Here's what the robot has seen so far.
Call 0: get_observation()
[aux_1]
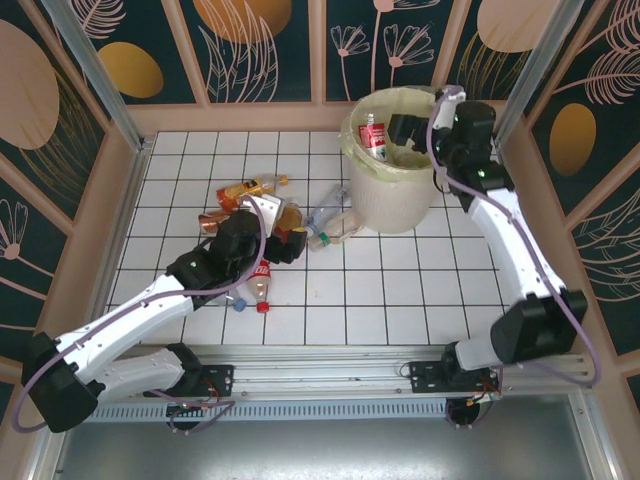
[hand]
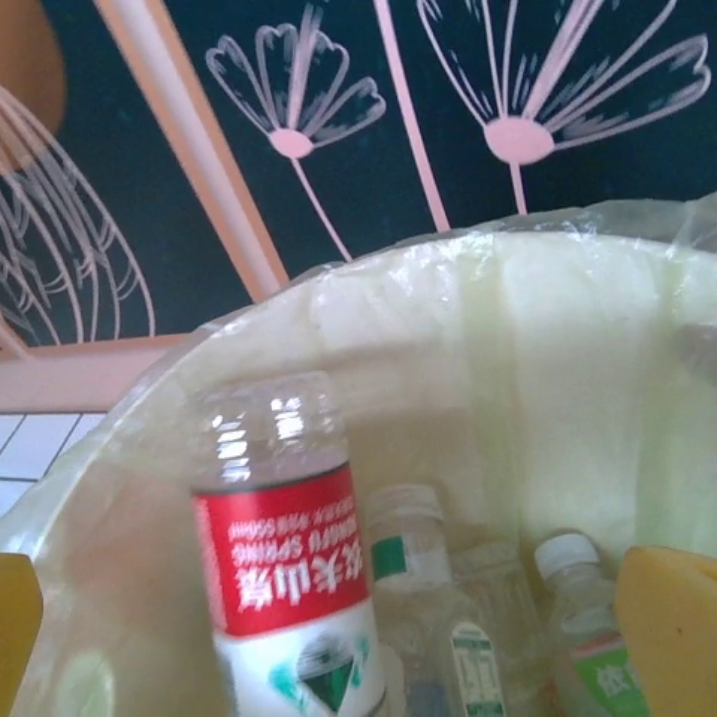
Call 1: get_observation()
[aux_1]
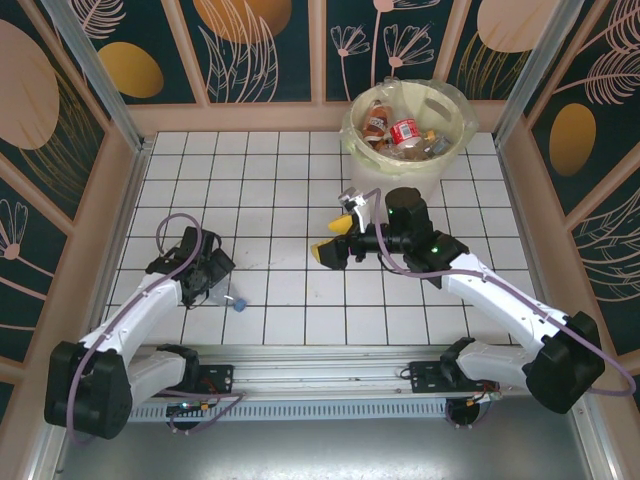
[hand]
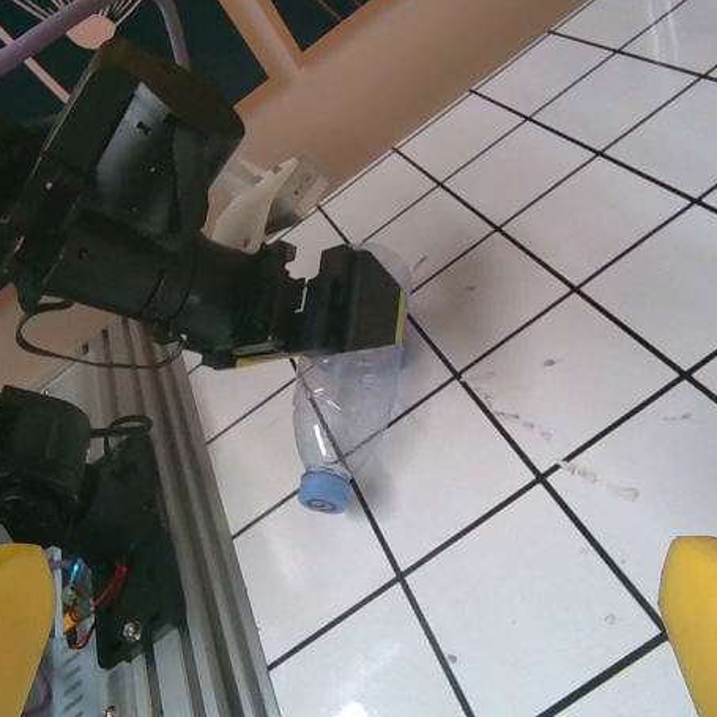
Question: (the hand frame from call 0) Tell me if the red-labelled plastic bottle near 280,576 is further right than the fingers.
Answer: No

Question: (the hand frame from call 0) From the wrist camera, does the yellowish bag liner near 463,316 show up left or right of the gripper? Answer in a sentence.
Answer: I'm going with right.

